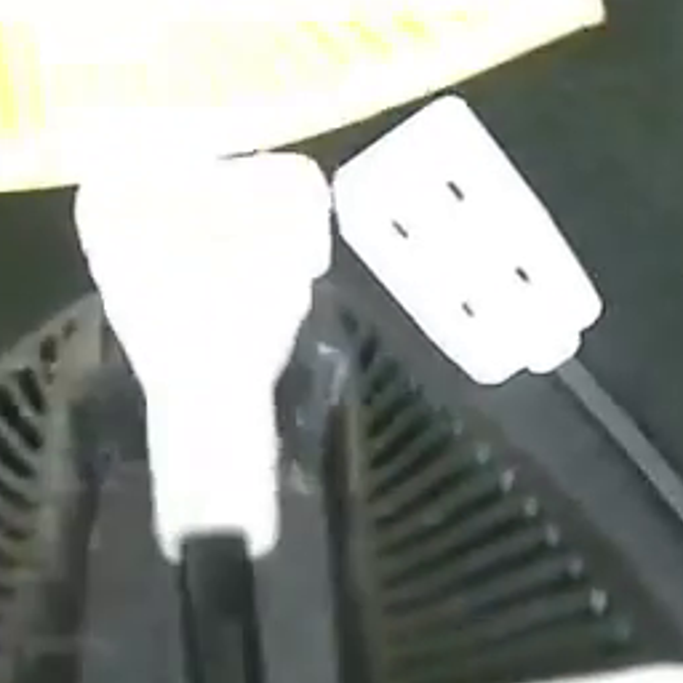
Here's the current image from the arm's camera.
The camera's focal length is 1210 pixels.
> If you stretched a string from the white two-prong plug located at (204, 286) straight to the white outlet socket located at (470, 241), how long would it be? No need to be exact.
11 cm
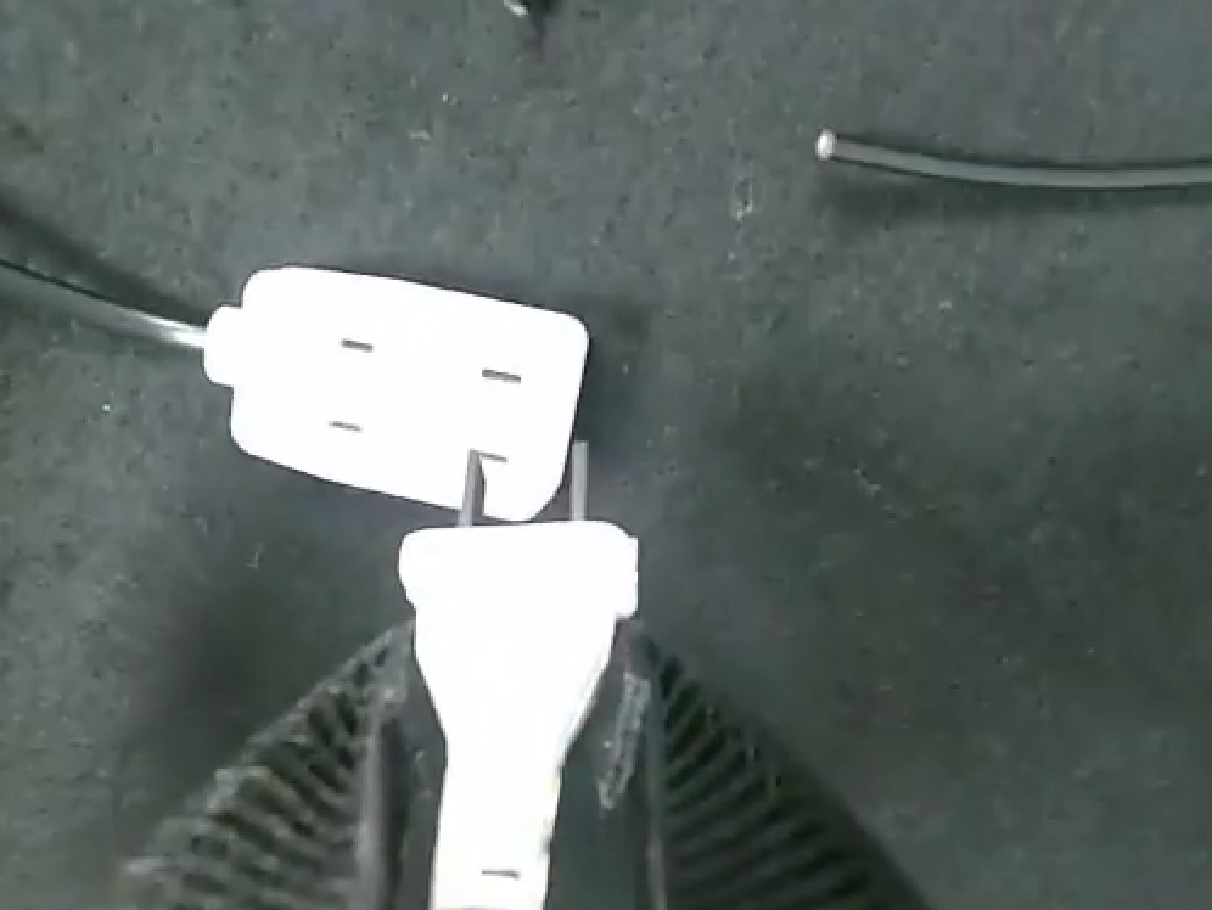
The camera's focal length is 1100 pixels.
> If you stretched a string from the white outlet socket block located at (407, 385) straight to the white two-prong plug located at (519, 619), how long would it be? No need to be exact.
6 cm
